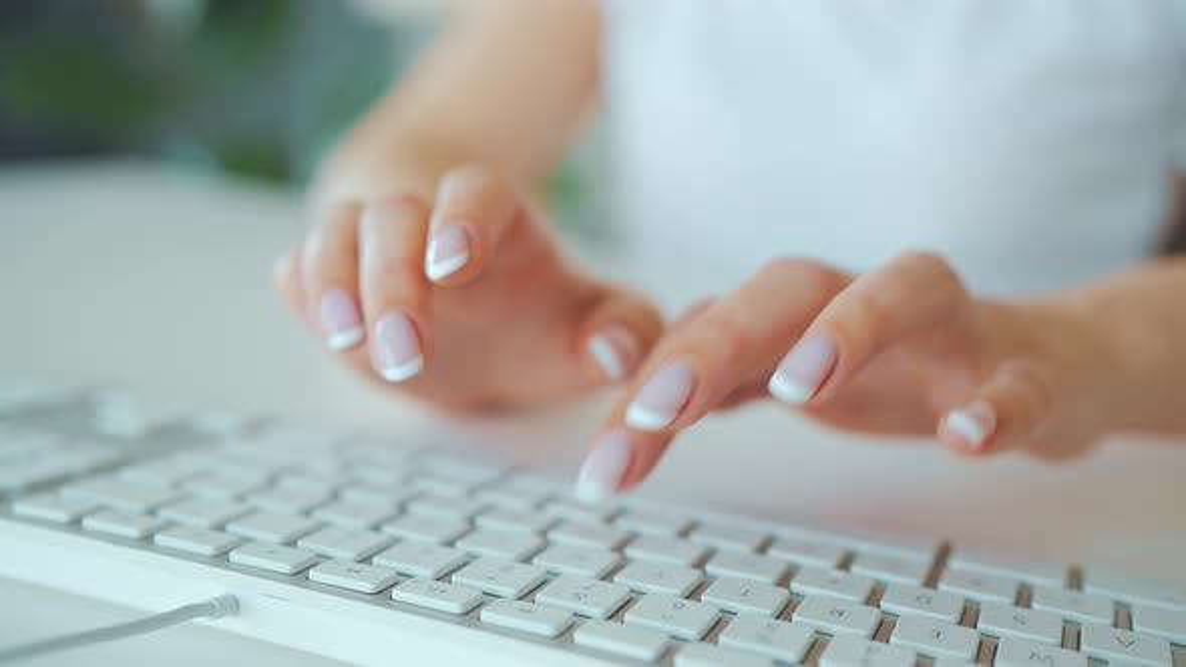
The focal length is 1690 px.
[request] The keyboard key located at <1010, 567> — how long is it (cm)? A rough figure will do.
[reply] roughly 2 cm
